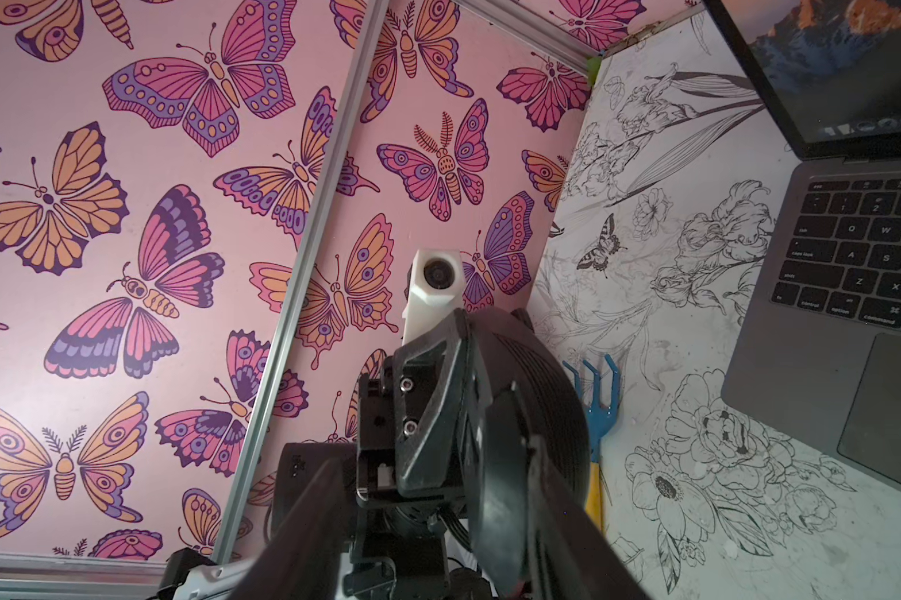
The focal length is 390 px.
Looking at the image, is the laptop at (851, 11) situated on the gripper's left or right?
For alignment with the laptop at (851, 11), the direction of travel is right.
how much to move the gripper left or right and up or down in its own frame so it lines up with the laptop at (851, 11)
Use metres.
In the end effector's frame, pointing the fingers straight at the laptop at (851, 11) calls for a shift of 0.258 m to the right and 0.110 m up.
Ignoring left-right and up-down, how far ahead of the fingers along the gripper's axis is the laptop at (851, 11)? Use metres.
Ignoring sideways offset, the laptop at (851, 11) is ahead of the fingertips along the gripper's axis by 0.220 m.
